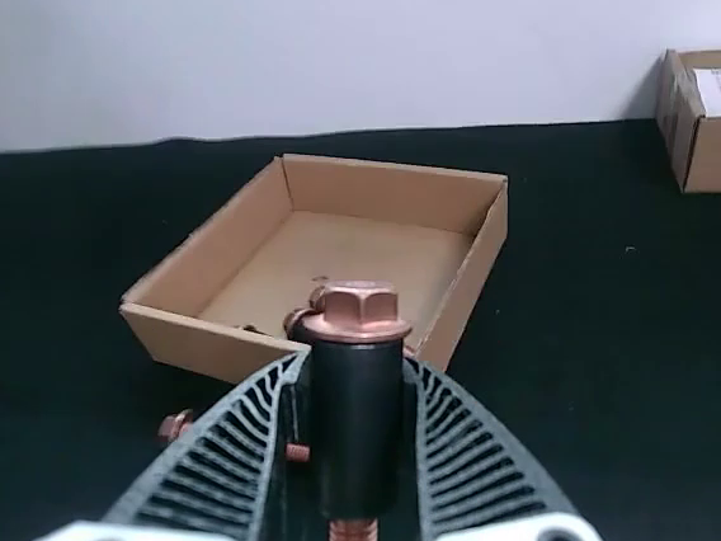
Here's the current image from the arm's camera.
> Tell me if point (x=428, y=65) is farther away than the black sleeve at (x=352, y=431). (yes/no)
Yes
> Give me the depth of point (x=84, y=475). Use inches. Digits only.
11.5
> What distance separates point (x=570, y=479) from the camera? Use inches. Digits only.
9.3
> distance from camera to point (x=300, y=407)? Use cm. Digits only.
11.6
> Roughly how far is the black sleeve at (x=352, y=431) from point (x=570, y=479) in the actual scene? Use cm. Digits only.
15.8
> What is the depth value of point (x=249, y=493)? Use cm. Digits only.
8.9
